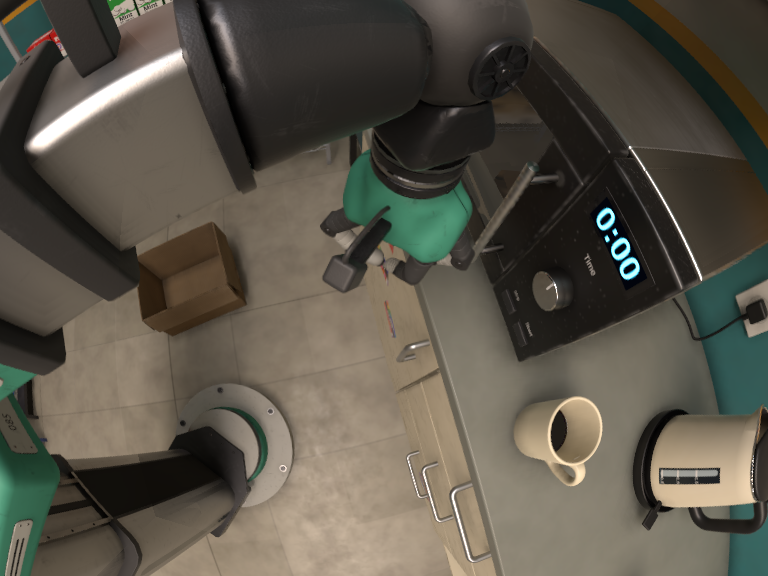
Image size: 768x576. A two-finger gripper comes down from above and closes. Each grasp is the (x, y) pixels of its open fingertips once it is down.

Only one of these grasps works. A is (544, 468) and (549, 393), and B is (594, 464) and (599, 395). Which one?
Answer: A

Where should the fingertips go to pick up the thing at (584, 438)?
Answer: [[557, 467], [564, 394]]

